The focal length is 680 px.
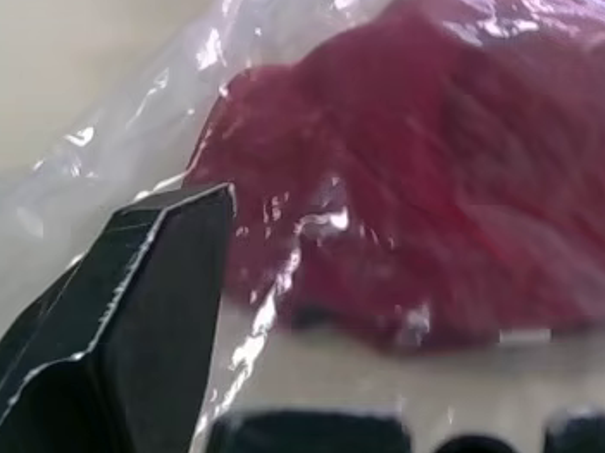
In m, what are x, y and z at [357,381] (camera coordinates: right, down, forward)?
(0.015, 0.040, 0.178)

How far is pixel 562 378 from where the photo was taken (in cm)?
18.3

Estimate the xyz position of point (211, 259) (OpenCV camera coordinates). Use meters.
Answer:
(-0.012, 0.004, 0.092)

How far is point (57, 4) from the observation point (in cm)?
27.1

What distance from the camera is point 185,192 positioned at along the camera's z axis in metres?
0.09

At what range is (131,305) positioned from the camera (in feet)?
0.22

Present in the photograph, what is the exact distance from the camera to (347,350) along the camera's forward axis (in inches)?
7.14

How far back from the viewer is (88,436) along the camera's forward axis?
0.210 ft

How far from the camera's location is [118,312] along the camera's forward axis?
6.4 centimetres

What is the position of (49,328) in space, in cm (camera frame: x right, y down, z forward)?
(-2.2, 0.9, 6.4)

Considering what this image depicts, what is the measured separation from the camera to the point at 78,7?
270 mm

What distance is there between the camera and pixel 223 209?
0.320 ft
